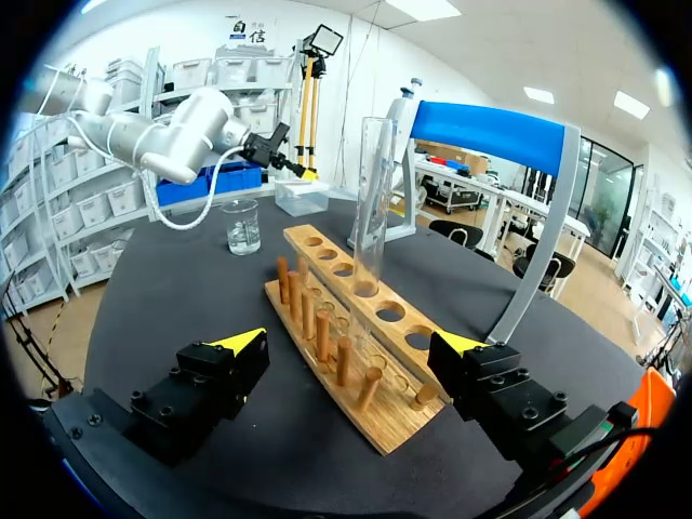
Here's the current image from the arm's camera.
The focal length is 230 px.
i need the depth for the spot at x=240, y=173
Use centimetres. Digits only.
145.6
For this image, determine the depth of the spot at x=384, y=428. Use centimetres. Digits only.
13.6
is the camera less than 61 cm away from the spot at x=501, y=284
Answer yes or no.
Yes.
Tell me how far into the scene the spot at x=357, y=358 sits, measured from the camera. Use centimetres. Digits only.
19.7
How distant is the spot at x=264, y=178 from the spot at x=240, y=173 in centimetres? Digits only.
28.6
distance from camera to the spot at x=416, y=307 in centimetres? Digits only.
28.5
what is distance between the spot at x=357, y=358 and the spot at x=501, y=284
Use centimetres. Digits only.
29.4
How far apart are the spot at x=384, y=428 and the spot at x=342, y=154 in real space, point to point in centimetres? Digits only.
272.0
